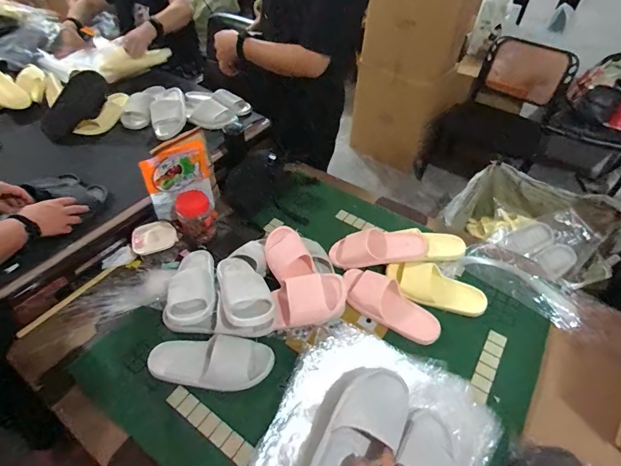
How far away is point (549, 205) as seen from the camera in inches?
46.50

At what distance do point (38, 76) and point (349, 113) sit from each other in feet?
5.331

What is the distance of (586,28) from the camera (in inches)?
70.84

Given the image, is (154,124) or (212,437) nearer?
(212,437)

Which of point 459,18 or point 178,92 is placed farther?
point 459,18

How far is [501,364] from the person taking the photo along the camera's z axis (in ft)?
2.585

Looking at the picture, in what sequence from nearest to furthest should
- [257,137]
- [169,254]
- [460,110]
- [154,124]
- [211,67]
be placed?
[169,254] → [154,124] → [257,137] → [211,67] → [460,110]

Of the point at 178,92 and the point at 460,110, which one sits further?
the point at 460,110

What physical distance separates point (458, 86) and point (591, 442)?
5.778 feet

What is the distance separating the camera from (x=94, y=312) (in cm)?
84.5

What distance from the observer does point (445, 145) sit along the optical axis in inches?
84.75

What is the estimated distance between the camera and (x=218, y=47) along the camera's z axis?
1020 mm

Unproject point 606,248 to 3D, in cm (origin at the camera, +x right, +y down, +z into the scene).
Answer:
(86.6, 4.6, 104.7)

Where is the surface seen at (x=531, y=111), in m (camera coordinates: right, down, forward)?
(1.299, -0.712, 2.103)

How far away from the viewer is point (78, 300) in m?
0.864

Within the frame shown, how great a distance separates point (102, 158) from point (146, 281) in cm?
50.2

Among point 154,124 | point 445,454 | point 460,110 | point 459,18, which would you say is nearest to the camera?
point 445,454

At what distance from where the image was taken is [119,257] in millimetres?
963

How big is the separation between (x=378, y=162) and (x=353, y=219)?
56.44 inches

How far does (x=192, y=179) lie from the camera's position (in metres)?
1.002

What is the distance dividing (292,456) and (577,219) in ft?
3.269

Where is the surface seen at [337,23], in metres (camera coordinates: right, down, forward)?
(0.085, -0.671, 1.146)

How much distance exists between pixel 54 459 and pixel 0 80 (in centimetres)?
117.0
